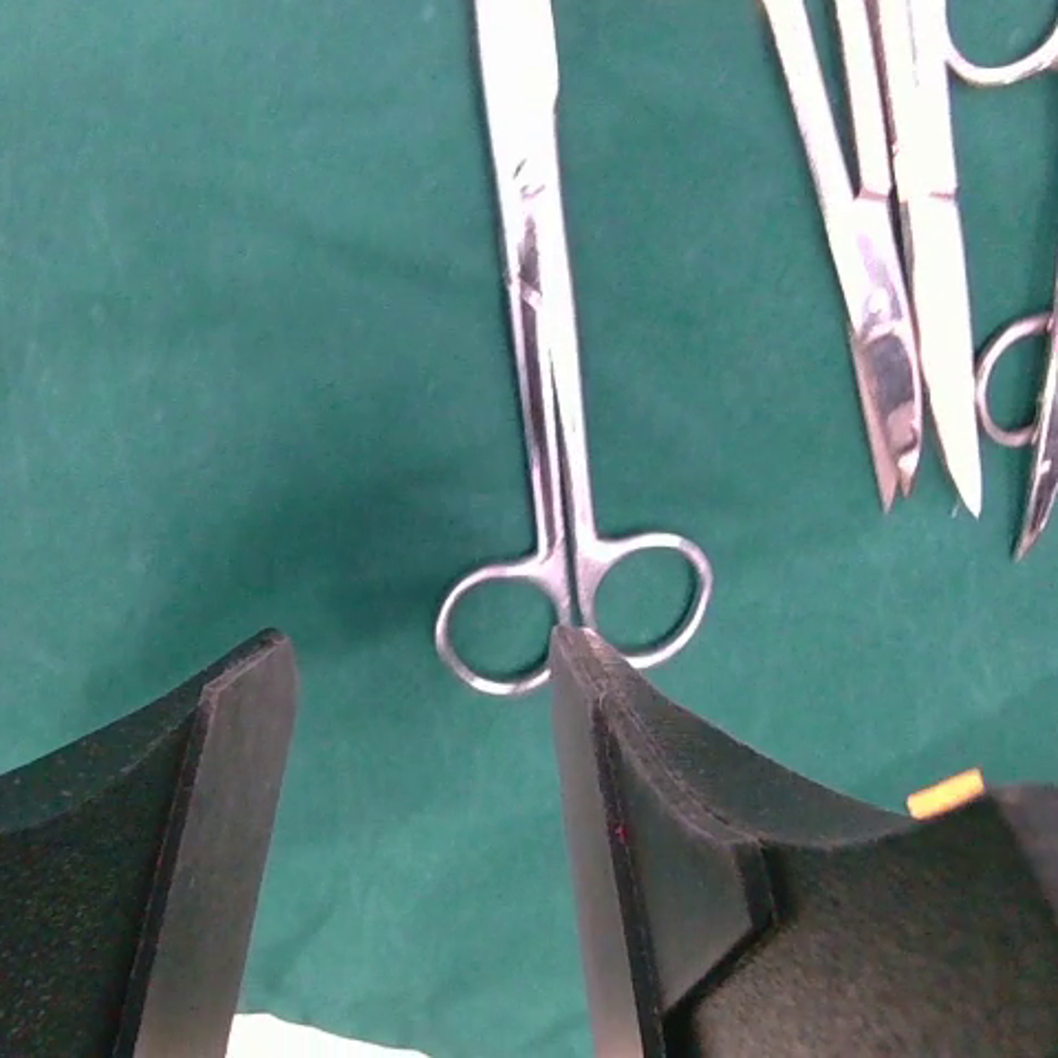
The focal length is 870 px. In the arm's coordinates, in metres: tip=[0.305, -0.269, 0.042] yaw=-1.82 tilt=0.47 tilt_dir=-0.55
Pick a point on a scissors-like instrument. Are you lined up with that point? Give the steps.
Scissors-like instrument: pixel (858, 214)
Spot straight below the gripper: (406, 586)
Gap right in the picture ≈ 0.080 m
Gap up in the picture ≈ 0.069 m
Picture right, in the arm's axes = (cos(yaw), sin(yaw)) = (cos(-1.82), sin(-1.82)) = (-0.247, -0.969)
Picture up, in the arm's axes = (-sin(yaw), cos(yaw)) = (0.969, -0.247)
Move = gap right · picture right + gap up · picture up = 0.080 · (-0.247, -0.969) + 0.069 · (0.969, -0.247) = (0.047, -0.095) m
Goal = tip + move = (0.305, -0.269) + (0.047, -0.095) = (0.352, -0.364) m
Distance to move = √(0.047² + (-0.095)²) = 0.106 m
Lined up (within 0.02 m)? 0.106 ≥ 0.02, so no
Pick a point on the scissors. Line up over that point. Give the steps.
Scissors: pixel (569, 563)
Spot straight below the gripper: (406, 586)
Gap right in the picture ≈ 0.033 m
Gap up in the picture ≈ 0.004 m
Picture right, in the arm's axes = (cos(yaw), sin(yaw)) = (cos(-1.82), sin(-1.82)) = (-0.247, -0.969)
Picture up, in the arm's axes = (-sin(yaw), cos(yaw)) = (0.969, -0.247)
Move = gap right · picture right + gap up · picture up = 0.033 · (-0.247, -0.969) + 0.004 · (0.969, -0.247) = (-0.004, -0.033) m
Goal = tip + move = (0.305, -0.269) + (-0.004, -0.033) = (0.301, -0.302) m
Distance to move = √((-0.004)² + (-0.033)²) = 0.033 m
Lined up to begin with (within 0.02 m)? 0.033 ≥ 0.02, so no
